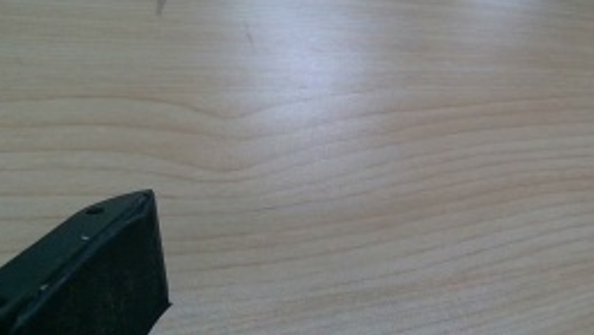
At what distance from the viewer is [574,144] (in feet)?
0.621

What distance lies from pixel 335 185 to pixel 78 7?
0.132 m

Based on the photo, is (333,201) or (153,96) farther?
(153,96)

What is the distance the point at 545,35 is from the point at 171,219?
215mm

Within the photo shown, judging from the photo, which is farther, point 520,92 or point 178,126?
point 520,92

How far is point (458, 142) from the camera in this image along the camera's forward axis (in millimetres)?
181

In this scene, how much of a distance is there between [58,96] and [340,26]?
0.392 ft

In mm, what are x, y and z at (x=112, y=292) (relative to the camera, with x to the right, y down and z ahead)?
(-27, 18, 74)

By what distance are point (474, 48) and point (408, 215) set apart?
11.6 centimetres

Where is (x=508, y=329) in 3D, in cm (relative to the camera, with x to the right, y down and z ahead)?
(5.8, 4.5, 12.8)

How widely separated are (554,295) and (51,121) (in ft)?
0.537

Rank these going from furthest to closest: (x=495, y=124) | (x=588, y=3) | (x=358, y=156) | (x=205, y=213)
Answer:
(x=588, y=3)
(x=495, y=124)
(x=358, y=156)
(x=205, y=213)

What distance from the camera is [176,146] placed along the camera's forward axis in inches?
6.46

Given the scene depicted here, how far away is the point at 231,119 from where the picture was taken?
17.6 centimetres

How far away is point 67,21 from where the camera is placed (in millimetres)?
205

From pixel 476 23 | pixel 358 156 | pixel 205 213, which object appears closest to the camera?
pixel 205 213

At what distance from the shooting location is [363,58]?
0.213 meters

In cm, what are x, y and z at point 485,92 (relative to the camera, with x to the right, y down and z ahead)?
(8.2, -3.2, 20.7)

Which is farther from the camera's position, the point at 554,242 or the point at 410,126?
the point at 410,126

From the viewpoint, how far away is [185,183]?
6.05 inches

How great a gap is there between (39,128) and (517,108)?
0.177m

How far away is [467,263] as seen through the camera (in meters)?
0.143

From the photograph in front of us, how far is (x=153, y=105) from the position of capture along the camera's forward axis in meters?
0.176
